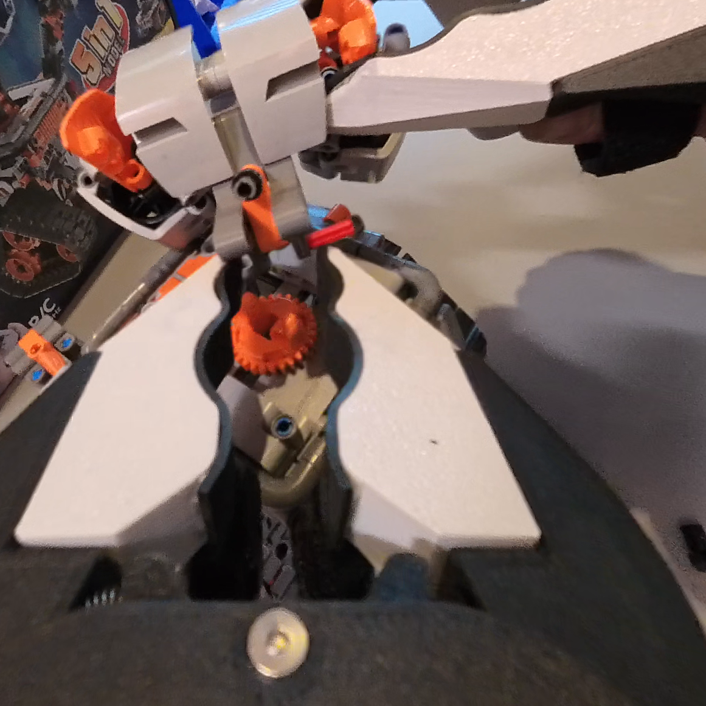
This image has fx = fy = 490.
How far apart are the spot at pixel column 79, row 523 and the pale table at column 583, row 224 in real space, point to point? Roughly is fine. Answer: 32 cm.
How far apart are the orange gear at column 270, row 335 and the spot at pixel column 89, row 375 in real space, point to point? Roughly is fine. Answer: 7 cm.
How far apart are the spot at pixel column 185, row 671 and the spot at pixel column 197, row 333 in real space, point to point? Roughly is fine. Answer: 6 cm.
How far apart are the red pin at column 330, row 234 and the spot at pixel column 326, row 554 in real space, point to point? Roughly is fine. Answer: 9 cm.
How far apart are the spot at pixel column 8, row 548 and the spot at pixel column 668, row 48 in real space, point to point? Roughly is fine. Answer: 14 cm.
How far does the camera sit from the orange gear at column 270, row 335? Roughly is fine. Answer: 15 cm.
